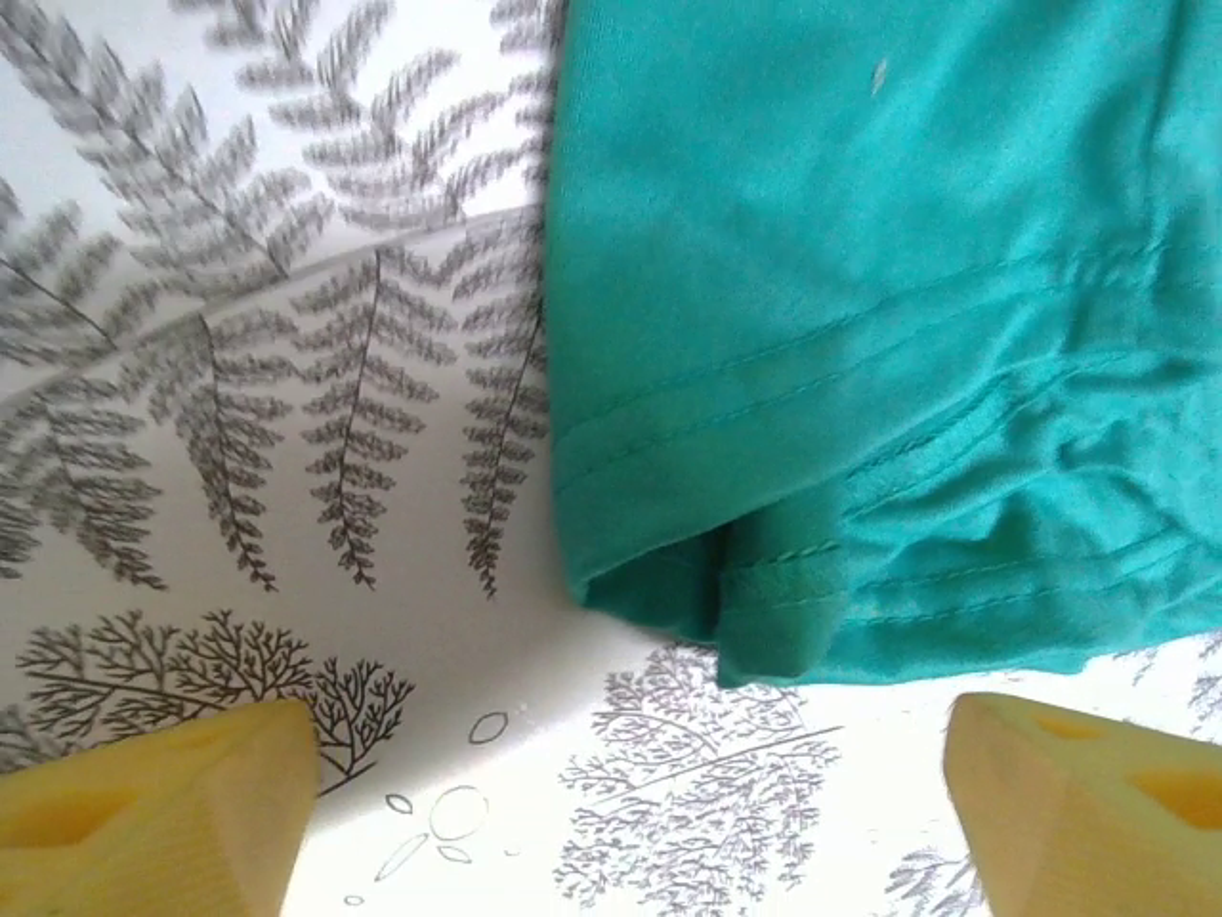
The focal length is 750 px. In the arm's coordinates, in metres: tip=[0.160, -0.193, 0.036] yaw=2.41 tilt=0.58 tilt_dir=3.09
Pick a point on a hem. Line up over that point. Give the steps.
Hem: pixel (650, 602)
Spot straight below the gripper: (555, 664)
Gap right in the image ≈ 0.015 m
Gap up in the image ≈ 0.008 m
Image right, in the arm's axes = (cos(yaw), sin(yaw)) = (cos(2.41), sin(2.41)) = (-0.744, 0.668)
Image up, in the arm's axes = (-sin(yaw), cos(yaw)) = (-0.668, -0.744)
Move = gap right · image right + gap up · image up = 0.015 · (-0.744, 0.668) + 0.008 · (-0.668, -0.744) = (-0.017, 0.004) m
Target = tip + move = (0.160, -0.193) + (-0.017, 0.004) = (0.143, -0.189) m
Length of the move = √((-0.017)² + 0.004²) = 0.017 m
Lined up already (within 0.02 m)? 0.017 < 0.02, so yes
